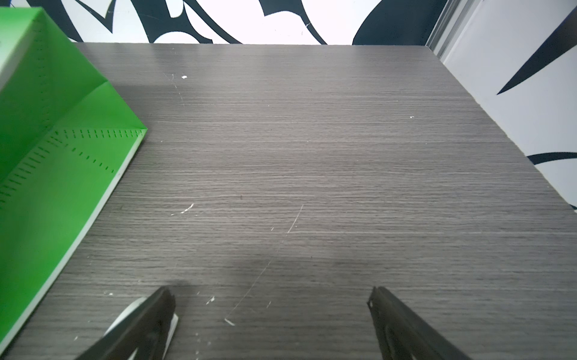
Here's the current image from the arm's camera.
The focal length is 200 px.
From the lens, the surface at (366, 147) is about 21.2 cm away.
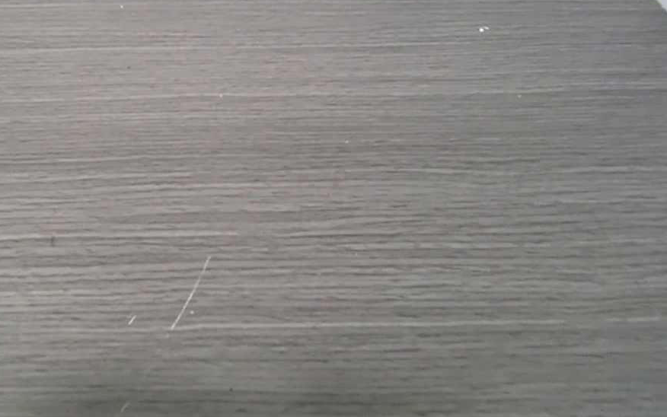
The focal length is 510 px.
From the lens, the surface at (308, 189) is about 19.5 cm away.
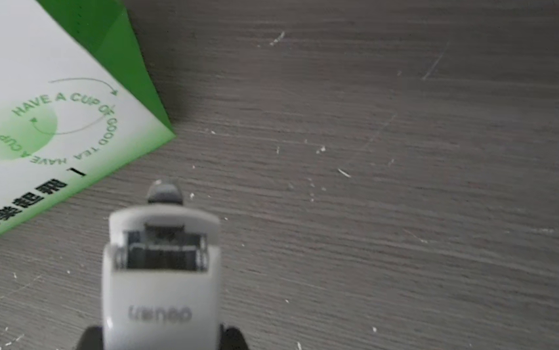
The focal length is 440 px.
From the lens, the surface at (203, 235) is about 8.0 cm away.
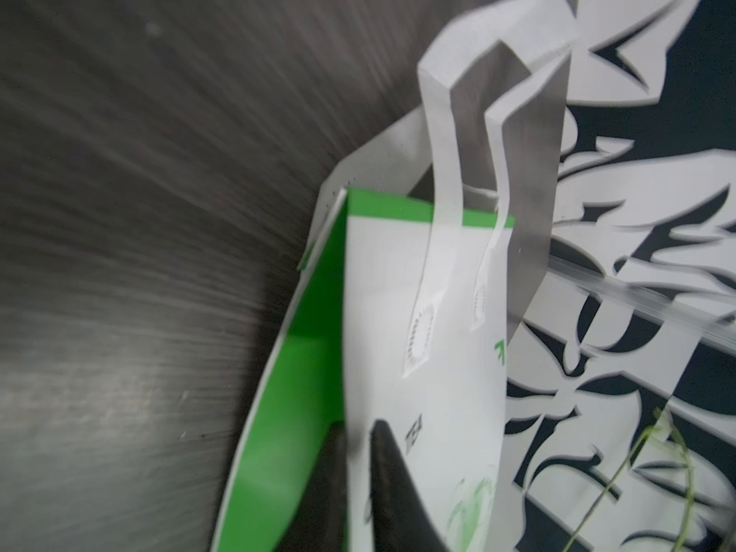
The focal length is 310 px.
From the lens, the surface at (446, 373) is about 15.7 cm away.
